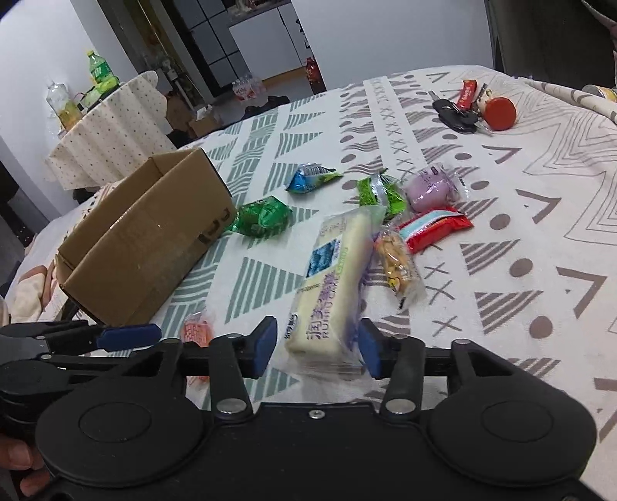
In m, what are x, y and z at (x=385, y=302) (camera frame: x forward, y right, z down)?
(0.191, 0.048, 0.034)

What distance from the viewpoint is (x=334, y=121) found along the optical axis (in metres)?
0.40

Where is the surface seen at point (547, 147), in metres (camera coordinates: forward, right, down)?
(0.210, 0.240, -0.109)

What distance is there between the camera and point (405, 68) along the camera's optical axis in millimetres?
1178

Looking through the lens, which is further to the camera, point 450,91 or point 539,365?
point 450,91

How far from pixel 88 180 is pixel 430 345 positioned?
3.734 feet

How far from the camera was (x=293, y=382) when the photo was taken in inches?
6.83

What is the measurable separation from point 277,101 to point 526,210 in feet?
6.39

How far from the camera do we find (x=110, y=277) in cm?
21.4

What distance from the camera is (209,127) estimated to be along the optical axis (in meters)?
1.88

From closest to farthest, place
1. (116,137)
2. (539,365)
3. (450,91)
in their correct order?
(539,365), (450,91), (116,137)

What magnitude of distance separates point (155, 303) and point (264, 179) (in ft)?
0.66

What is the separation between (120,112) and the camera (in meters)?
0.73

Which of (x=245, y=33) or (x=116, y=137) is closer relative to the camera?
(x=116, y=137)

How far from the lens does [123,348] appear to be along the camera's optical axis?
6.91 inches

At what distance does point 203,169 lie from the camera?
27.5 centimetres

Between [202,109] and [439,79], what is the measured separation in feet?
6.84

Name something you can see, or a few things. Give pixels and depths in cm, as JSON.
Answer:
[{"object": "long cream cake packet", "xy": [331, 284], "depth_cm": 14.4}]
